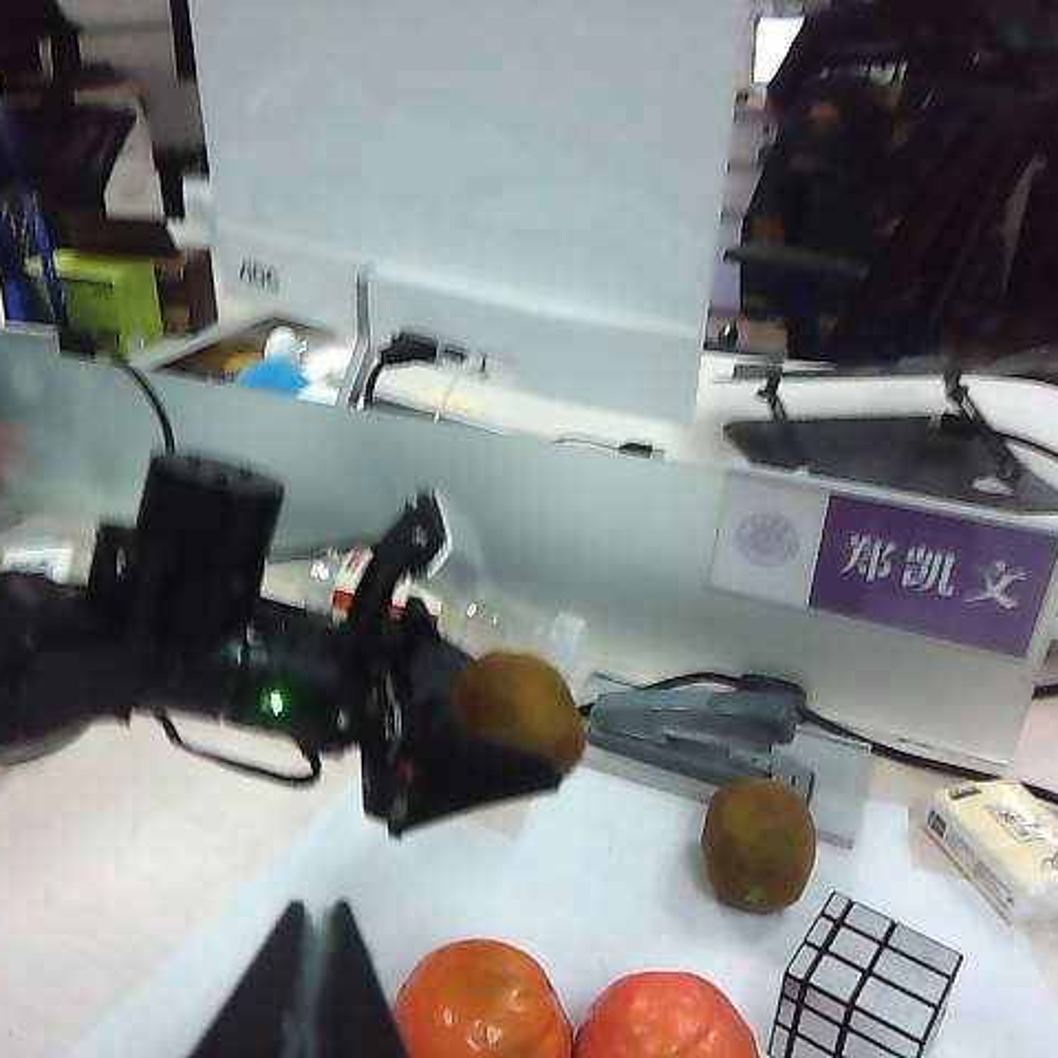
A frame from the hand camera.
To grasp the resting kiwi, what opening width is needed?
5.7 cm
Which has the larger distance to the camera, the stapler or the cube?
the stapler
